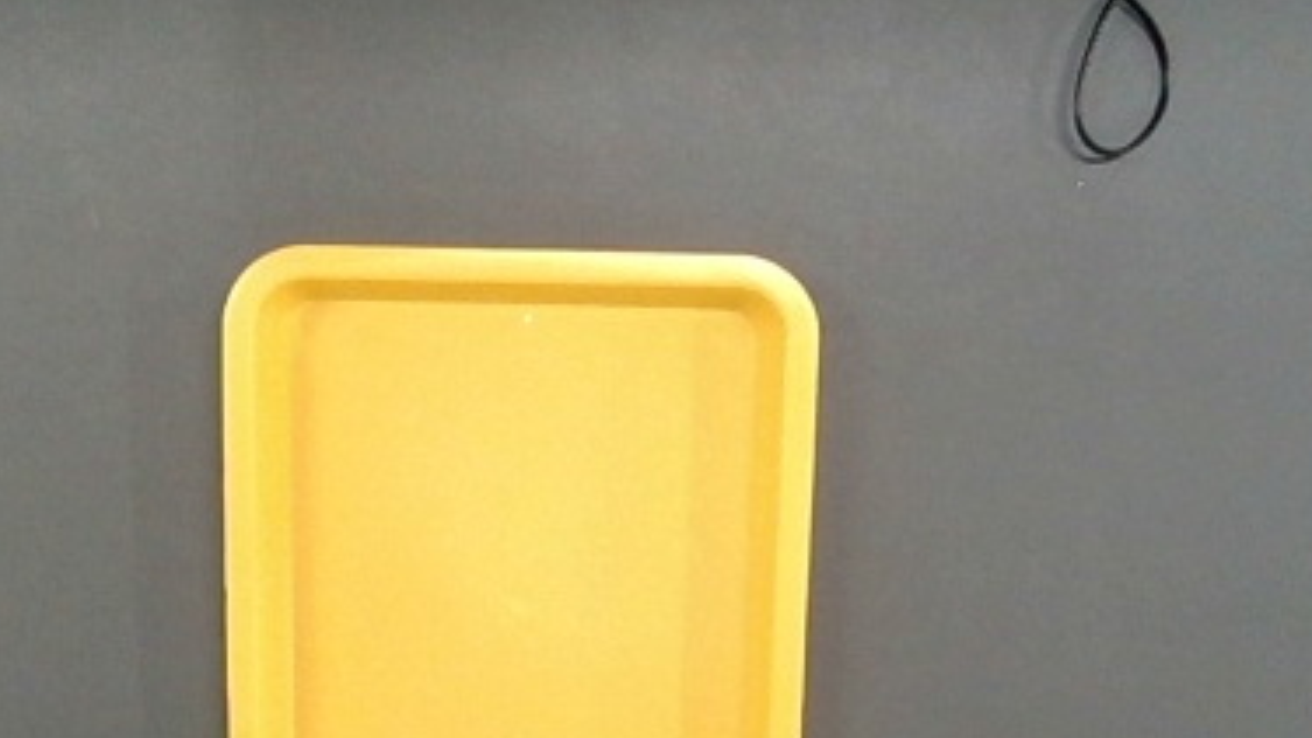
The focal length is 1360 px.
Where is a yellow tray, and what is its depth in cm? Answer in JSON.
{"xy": [519, 470], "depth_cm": 64.0}
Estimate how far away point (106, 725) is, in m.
0.661
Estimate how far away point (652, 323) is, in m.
0.631
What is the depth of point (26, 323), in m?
0.634
